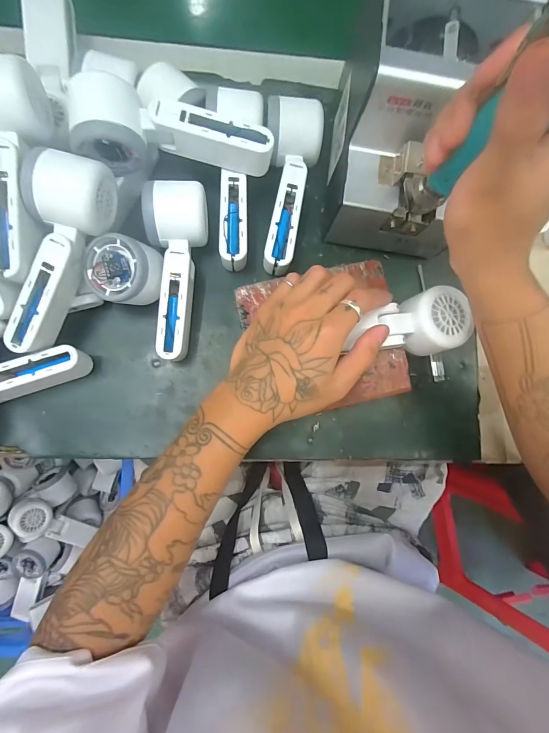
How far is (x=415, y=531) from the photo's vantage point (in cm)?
49.8

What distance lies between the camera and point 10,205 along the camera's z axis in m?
0.269

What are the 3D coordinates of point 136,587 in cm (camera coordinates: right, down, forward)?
(-10.2, 16.4, 26.4)

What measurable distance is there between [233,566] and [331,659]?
19.0 centimetres

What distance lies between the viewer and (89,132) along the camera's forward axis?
0.275 meters

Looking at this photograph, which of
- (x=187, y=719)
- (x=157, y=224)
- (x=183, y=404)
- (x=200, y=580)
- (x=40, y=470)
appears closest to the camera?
(x=187, y=719)

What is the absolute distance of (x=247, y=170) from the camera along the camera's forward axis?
1.090 ft

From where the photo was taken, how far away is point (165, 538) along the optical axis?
0.269 metres

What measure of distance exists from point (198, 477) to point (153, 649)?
131 mm

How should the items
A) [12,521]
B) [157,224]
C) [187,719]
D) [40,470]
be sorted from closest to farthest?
[187,719] → [157,224] → [12,521] → [40,470]

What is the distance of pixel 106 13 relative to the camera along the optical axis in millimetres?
801

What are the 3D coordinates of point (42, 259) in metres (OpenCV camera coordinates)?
(-0.185, -0.086, 0.283)

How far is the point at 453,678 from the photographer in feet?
0.789

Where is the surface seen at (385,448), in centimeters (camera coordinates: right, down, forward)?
(11.4, 8.5, 36.6)

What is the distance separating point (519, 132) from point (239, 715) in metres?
0.375

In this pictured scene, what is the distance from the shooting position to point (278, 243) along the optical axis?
1.143 ft

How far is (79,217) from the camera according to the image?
281 mm

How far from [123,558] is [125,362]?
0.177 metres

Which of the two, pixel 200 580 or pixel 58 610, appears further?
pixel 200 580

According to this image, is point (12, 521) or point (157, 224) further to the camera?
point (12, 521)

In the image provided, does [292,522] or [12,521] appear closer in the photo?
[292,522]

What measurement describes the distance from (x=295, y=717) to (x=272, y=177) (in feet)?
1.444

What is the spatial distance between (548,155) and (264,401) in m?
0.222
